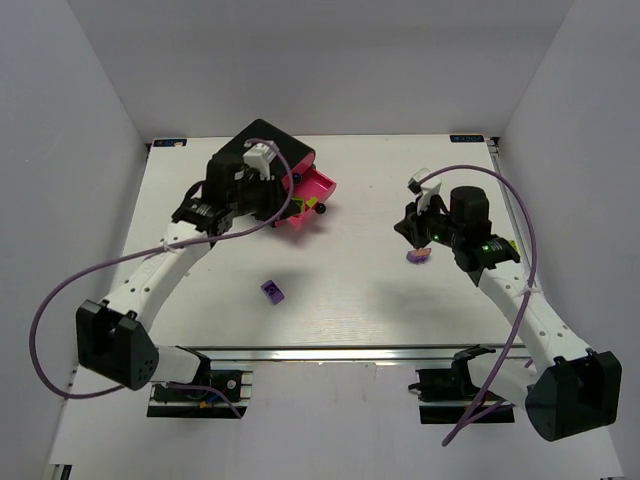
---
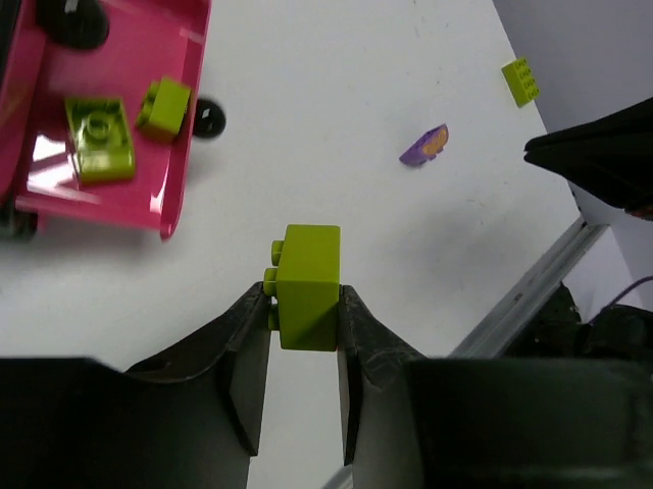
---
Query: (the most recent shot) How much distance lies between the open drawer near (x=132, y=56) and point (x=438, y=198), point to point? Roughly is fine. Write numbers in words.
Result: Three hundred seventy millimetres.
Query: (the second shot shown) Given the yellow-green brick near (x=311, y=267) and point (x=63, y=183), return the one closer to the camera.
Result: The yellow-green brick near (x=311, y=267).
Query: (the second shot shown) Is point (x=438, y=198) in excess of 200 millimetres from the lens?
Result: Yes.
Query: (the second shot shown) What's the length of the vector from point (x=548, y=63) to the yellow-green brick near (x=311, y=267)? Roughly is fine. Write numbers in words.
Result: Six hundred ninety-four millimetres.
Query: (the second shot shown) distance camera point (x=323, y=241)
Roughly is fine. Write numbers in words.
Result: One hundred forty-five millimetres.
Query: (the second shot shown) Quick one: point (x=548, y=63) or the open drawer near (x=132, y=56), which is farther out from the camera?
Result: Point (x=548, y=63).
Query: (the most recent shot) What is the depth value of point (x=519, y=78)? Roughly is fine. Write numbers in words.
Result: Five hundred eighty-eight millimetres.
